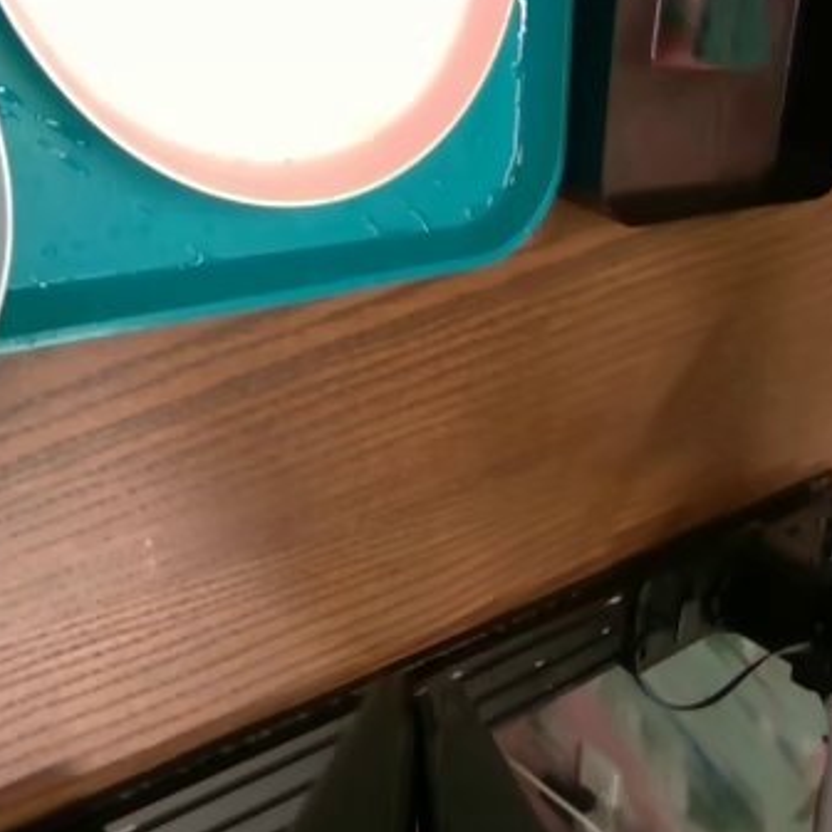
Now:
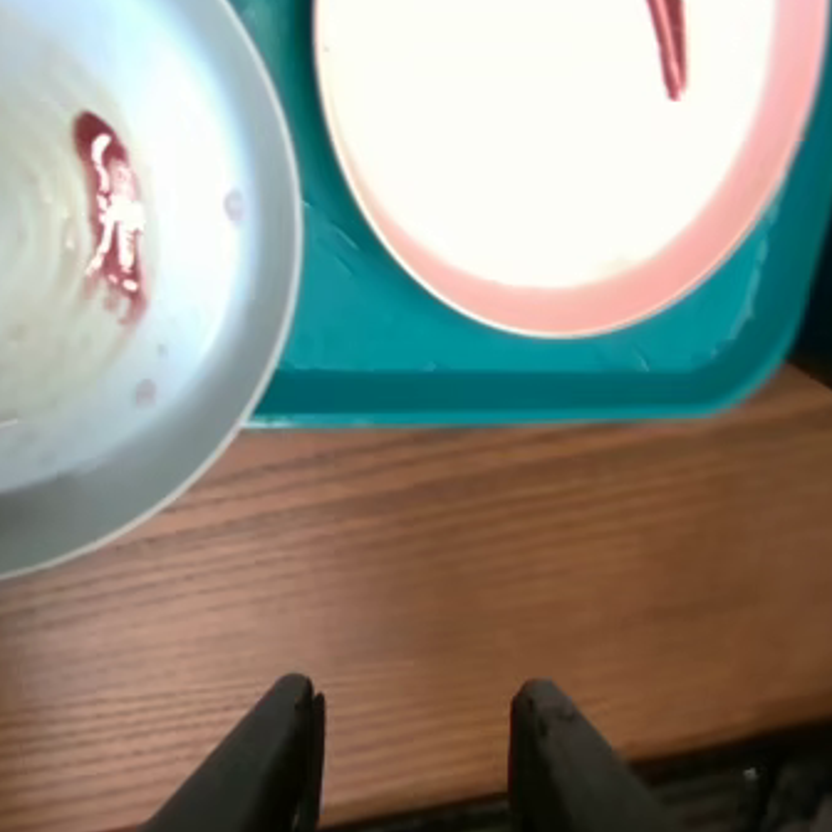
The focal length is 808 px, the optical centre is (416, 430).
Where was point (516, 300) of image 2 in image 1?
[270, 174]
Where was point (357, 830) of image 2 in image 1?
[245, 736]
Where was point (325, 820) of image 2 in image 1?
[210, 735]
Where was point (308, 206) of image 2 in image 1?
[13, 104]
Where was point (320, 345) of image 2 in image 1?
[69, 253]
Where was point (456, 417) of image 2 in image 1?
[234, 304]
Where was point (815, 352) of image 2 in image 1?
[584, 184]
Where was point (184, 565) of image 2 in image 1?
out of view
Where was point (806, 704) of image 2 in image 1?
[655, 526]
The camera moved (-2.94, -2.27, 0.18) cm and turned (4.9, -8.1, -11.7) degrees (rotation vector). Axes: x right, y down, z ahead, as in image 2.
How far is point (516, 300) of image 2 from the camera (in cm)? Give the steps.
In image 1: (270, 174)
Lens distortion: small
Without the rotation = (270, 174) rotated by (-4.9, 8.1, 11.7) degrees = (433, 238)
Parallax in x = 433 - 516 = -83 px
Pixels from centre = 433 - 416 = 17 px
Depth = (focal length * move right - pixels from centre * move ahead) / parallax = (808 * (-2.94) - 17 * 0.18) / (-83) = (-2375.52 - 3.06) / (-83) = -2378.58 / (-83) = 28.7 cm
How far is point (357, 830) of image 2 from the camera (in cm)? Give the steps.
In image 1: (245, 736)
Lens distortion: small
Without the rotation = (245, 736) rotated by (-4.9, 8.1, 11.7) degrees = (291, 778)
Parallax in x = 291 - 357 = -66 px
Pixels from centre = 291 - 416 = -125 px
Depth = (focal length * move right - pixels from centre * move ahead) / parallax = (808 * (-2.94) - (-125) * 0.18) / (-66) = (-2375.52 - (-22.5)) / (-66) = -2353.02 / (-66) = 35.7 cm
